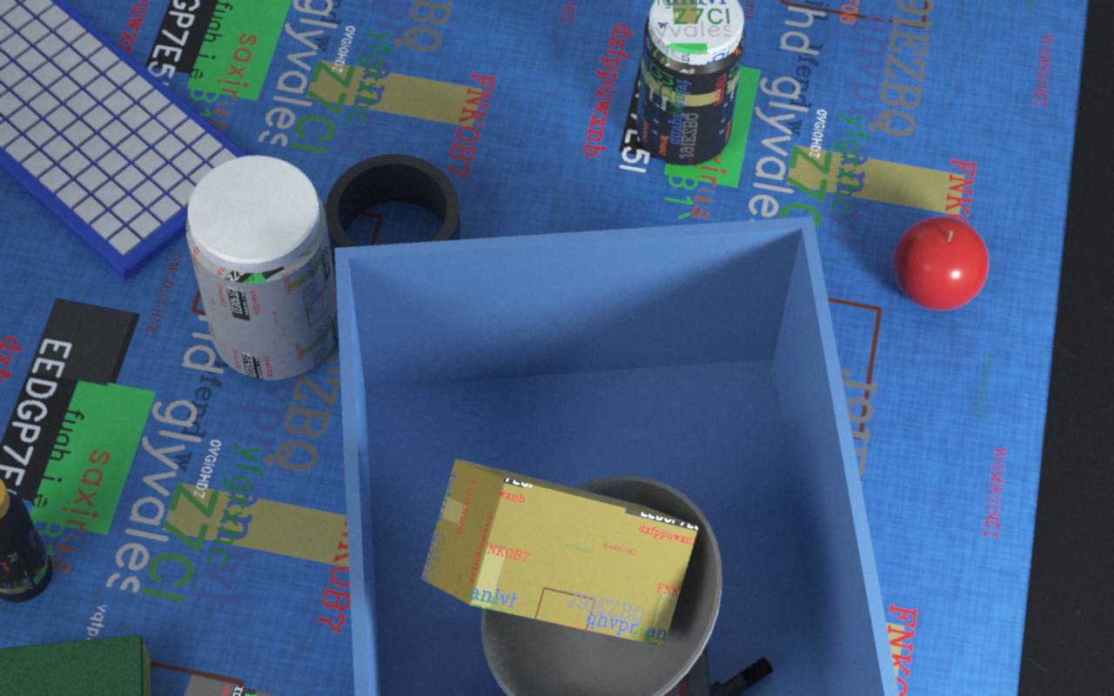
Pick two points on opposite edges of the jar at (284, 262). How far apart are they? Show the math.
Actual size ≈ 8.7 cm
Endpoints: (199, 283), (330, 251)
Size in the image = √((330 − 199)² + (283 − 251)²) = 135 px
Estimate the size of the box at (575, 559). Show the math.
Actual size ≈ 14.5 cm
Endpoints: (437, 525), (681, 586)
Size in the image = √((681 − 437)² + (586 − 525)²) = 252 px
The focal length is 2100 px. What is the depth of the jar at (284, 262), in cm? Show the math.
Depth = focal length × actual size / size in the image = 2100 × 8.7 / 135 = 135.3 cm
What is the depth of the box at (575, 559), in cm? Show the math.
Depth = focal length × actual size / size in the image = 2100 × 14.5 / 252 = 120.8 cm
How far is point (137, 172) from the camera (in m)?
1.51
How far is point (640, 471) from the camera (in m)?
1.41
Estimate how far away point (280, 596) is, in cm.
136.7
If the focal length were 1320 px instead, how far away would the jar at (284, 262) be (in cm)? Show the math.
Depth = focal length × actual size / size in the image = 1320 × 8.7 / 135 = 85.1 cm
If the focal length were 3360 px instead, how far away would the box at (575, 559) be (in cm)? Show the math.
Depth = focal length × actual size / size in the image = 3360 × 14.5 / 252 = 193.3 cm
